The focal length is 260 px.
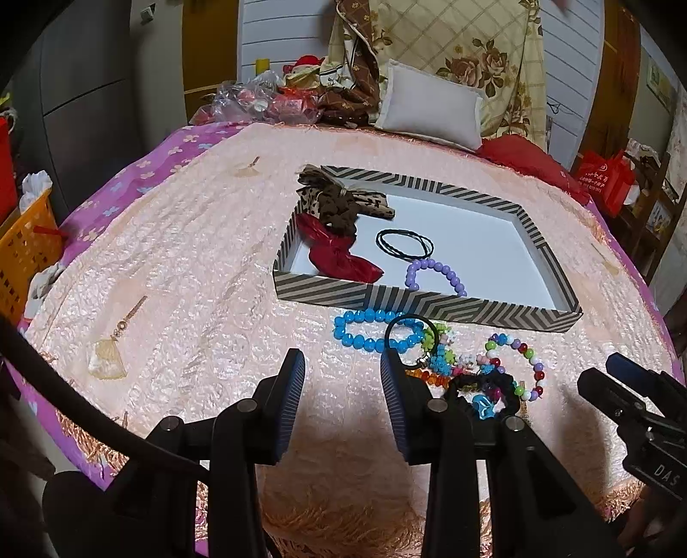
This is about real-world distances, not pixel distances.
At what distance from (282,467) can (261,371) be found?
0.246 feet

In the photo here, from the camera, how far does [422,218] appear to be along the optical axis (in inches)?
13.49

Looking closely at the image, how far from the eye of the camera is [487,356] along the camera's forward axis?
208 millimetres

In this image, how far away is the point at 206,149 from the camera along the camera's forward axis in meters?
0.510

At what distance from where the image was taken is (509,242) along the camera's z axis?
13.05 inches

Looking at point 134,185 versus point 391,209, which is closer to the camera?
point 391,209

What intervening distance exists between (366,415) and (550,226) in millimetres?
514

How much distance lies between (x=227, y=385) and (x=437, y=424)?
16.1 cm

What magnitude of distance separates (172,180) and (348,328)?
0.438 m

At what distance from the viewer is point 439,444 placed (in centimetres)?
6.0

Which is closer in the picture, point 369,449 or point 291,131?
point 369,449

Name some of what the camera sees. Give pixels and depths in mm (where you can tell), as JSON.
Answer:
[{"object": "orange basket", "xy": [26, 253]}, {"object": "purple bead bracelet", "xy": [434, 274]}, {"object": "brown bow", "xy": [339, 206], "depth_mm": 276}, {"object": "striped tray", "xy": [430, 302], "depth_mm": 212}, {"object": "multicoloured bead bracelet", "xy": [521, 364]}, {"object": "red bow", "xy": [339, 260], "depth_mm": 240}]

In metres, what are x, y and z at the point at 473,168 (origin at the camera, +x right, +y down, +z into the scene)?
(0.318, -0.295, 0.545)

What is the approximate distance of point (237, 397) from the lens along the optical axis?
0.171 metres

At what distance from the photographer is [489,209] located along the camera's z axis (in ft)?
1.202

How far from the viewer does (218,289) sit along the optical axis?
9.37 inches

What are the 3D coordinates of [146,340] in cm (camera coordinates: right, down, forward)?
(-18.1, 4.8, 18.9)

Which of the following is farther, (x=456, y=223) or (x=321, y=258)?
(x=456, y=223)
